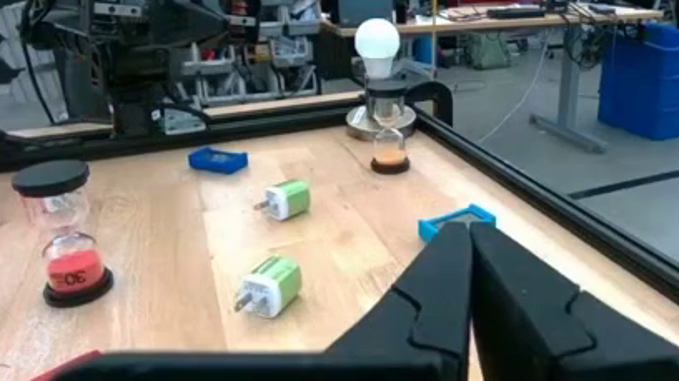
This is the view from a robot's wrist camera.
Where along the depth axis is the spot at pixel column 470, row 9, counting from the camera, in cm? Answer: Estimated at 271.1cm.
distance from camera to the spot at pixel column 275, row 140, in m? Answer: I'd estimate 0.750m.
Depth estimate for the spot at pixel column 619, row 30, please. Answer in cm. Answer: The spot at pixel column 619, row 30 sits about 294.8cm away.
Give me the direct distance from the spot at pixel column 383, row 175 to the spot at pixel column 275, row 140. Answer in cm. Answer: Approximately 19.9cm.
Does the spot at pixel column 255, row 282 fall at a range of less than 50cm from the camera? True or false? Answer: true
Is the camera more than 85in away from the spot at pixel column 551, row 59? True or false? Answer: true
